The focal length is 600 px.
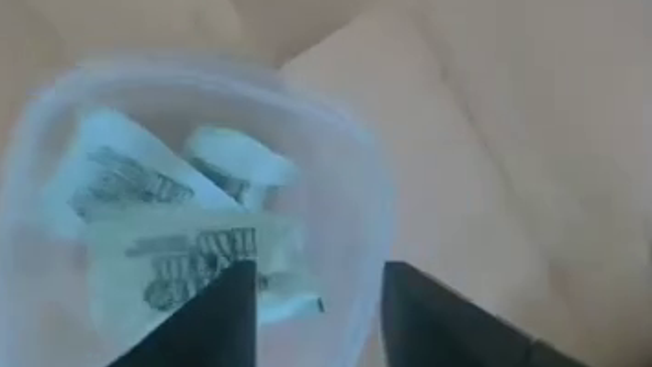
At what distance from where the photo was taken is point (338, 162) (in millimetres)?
176

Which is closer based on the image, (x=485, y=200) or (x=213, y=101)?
(x=213, y=101)

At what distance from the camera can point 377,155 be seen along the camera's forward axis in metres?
0.18

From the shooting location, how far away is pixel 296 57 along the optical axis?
0.17 metres

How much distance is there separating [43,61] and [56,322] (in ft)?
0.25

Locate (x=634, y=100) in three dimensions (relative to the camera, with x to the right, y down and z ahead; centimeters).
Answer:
(9.8, -2.7, 20.2)

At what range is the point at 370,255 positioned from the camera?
0.18 m

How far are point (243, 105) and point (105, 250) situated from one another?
56mm

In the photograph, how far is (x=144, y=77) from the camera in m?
0.16

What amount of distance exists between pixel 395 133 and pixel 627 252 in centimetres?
9.2

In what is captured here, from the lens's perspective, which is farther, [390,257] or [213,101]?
[390,257]

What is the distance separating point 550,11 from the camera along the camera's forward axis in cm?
18.9

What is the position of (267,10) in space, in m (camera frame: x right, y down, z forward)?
(-0.017, -0.049, 0.167)

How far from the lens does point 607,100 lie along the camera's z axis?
19.9 cm

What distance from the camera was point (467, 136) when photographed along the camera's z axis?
0.19 metres

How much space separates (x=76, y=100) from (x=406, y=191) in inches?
3.97
